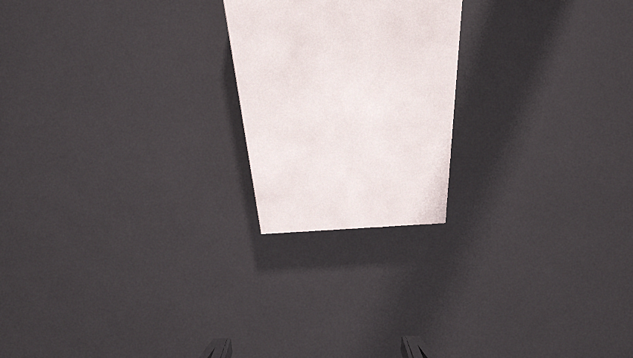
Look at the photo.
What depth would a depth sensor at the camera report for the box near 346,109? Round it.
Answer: about 21 cm
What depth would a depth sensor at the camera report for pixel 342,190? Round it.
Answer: about 23 cm
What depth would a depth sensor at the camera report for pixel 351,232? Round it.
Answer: about 29 cm
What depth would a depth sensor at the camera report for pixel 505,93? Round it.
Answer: about 24 cm
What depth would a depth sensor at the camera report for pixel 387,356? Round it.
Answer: about 34 cm
